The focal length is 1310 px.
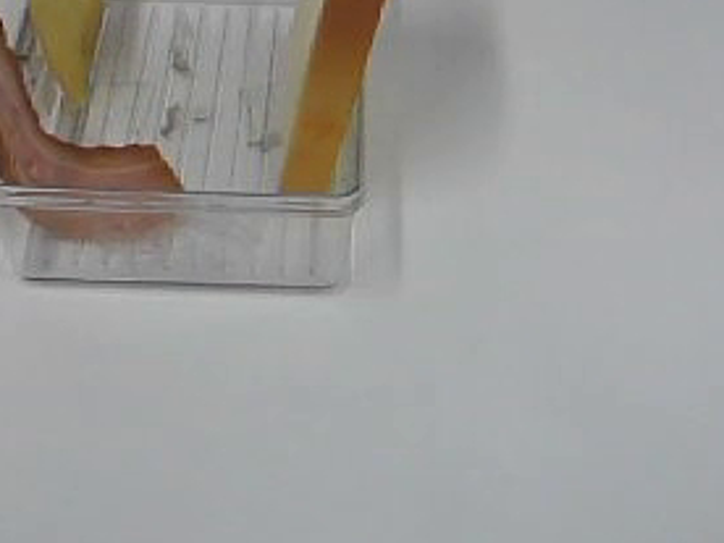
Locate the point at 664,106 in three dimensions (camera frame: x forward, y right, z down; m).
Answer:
(0.545, 0.122, -0.066)

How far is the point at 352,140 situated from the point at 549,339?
9.9 cm

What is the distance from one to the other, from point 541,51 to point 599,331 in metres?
0.16

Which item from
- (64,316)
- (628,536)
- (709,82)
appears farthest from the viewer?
(709,82)

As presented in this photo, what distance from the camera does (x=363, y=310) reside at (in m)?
0.46

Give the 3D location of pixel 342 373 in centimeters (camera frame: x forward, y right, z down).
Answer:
(44.3, -0.7, 3.5)

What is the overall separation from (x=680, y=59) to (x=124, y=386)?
0.915 feet

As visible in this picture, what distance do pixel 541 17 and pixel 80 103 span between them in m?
0.20

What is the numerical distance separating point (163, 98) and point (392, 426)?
7.51 inches

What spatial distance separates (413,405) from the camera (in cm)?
43.4

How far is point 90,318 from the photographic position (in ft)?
1.50

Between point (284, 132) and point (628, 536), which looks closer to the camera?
point (628, 536)

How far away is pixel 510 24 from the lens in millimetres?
580

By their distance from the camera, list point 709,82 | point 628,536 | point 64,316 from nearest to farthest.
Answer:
point 628,536 → point 64,316 → point 709,82

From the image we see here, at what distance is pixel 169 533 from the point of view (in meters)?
0.40

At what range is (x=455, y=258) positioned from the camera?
0.48 meters

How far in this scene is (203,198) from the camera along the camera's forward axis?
1.455ft

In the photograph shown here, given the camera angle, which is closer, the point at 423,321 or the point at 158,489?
the point at 158,489

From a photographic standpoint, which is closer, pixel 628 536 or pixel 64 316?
pixel 628 536

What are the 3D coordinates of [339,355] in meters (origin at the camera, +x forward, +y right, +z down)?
(0.449, -0.008, 0.029)

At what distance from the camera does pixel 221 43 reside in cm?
56.8

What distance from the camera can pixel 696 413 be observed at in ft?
1.43
